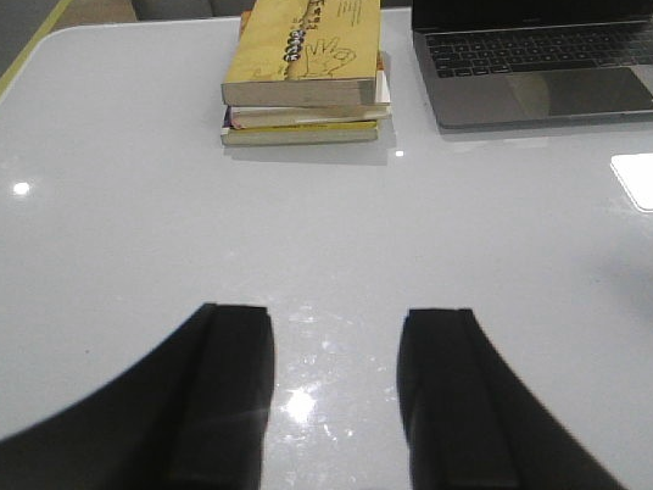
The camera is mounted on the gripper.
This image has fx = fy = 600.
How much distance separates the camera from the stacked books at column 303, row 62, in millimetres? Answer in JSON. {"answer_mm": 567}
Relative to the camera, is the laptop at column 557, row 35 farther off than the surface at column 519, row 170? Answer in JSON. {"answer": true}
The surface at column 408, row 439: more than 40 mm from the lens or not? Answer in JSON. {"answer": true}
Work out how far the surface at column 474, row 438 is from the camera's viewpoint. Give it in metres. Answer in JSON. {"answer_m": 0.080}
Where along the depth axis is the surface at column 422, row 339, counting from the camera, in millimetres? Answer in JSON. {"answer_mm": 103}
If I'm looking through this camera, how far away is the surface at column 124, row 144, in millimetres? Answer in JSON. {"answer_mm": 599}
